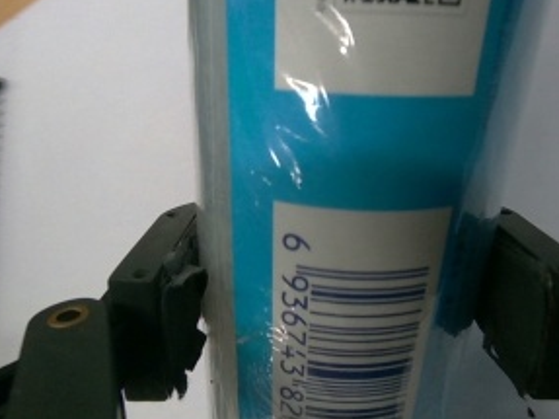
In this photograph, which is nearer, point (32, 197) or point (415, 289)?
point (415, 289)

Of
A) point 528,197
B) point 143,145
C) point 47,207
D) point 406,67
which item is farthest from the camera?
point 47,207

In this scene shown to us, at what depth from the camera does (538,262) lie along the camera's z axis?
2.73 inches

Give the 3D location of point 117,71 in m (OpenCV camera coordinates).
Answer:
(-0.119, -0.102, 0.316)

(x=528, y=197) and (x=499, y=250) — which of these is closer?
(x=499, y=250)

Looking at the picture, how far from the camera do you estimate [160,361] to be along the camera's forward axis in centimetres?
7.2

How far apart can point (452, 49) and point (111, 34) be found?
1.082 ft

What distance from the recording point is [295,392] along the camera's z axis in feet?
0.243

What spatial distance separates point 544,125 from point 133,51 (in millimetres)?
267

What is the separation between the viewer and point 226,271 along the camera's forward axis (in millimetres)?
73

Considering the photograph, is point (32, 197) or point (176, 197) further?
point (32, 197)

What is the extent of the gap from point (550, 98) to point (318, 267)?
0.136 m

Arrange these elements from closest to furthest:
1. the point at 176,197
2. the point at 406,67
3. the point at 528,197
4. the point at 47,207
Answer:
the point at 406,67, the point at 528,197, the point at 176,197, the point at 47,207

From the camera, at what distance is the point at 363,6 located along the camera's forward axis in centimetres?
5.1

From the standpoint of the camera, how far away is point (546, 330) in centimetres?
6.7

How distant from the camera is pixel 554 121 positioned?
5.82 inches

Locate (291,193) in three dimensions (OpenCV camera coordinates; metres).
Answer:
(0.002, -0.002, 0.061)

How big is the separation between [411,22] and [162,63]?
261mm

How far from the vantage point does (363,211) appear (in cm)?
6.0

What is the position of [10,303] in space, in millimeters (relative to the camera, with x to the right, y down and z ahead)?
(-249, 87, 402)

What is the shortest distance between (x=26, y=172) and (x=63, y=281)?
123 millimetres

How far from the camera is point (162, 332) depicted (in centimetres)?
7.1

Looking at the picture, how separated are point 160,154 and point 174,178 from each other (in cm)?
2.2
